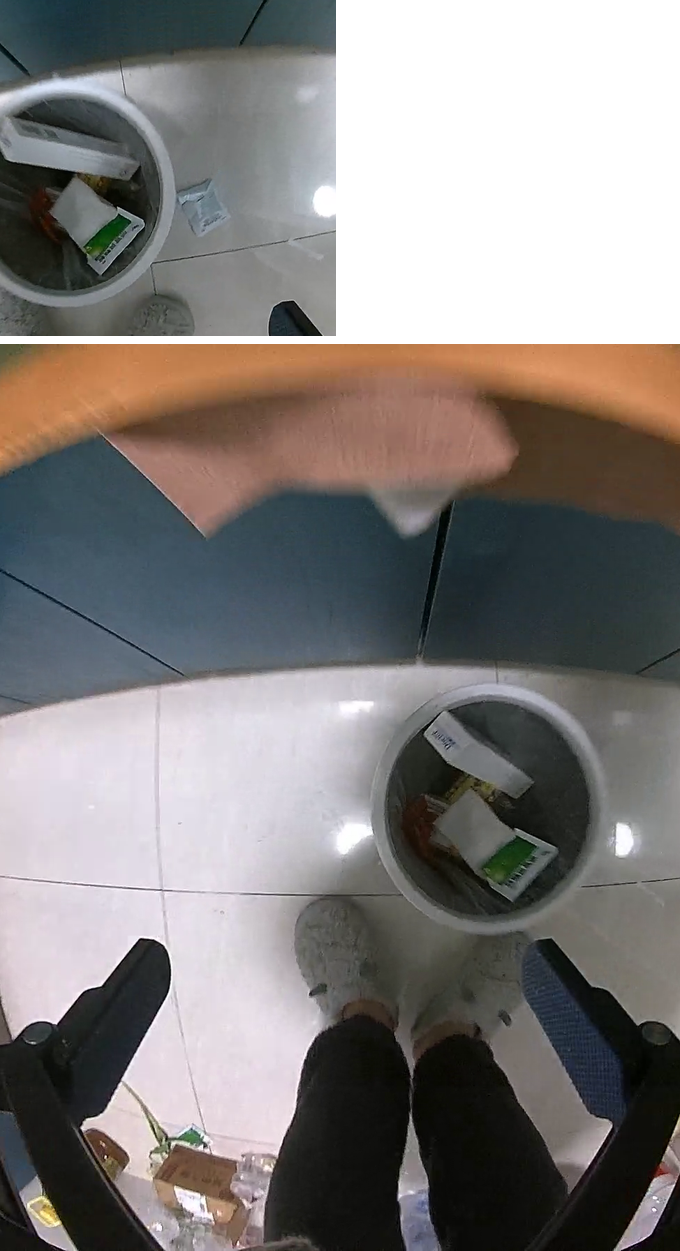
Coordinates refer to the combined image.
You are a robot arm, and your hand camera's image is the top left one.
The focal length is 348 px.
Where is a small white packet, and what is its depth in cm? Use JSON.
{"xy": [203, 206], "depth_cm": 52.9}
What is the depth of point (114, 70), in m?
0.53
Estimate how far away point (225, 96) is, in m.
0.53
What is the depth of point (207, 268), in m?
0.53
